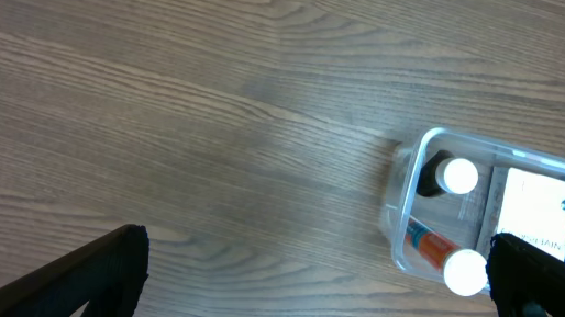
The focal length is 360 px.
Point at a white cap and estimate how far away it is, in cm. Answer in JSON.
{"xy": [465, 262], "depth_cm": 26.5}
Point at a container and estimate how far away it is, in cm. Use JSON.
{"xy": [453, 213], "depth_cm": 41.1}
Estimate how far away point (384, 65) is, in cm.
41.9
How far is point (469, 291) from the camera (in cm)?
26.5
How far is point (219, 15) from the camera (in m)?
0.407
